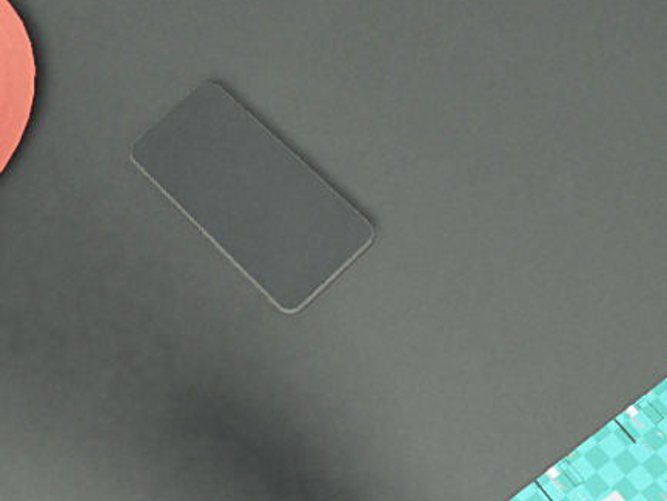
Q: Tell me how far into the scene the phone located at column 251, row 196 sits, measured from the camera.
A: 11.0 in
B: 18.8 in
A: B
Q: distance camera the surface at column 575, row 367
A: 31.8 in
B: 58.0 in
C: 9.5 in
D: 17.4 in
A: D
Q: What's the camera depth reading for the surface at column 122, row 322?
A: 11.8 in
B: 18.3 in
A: B
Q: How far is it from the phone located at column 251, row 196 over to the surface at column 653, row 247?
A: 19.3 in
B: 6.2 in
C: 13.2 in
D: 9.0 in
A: D
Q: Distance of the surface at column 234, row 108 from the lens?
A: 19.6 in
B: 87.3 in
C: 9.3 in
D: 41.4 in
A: A
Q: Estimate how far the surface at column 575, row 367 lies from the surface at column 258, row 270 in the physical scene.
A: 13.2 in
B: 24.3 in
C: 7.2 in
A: C
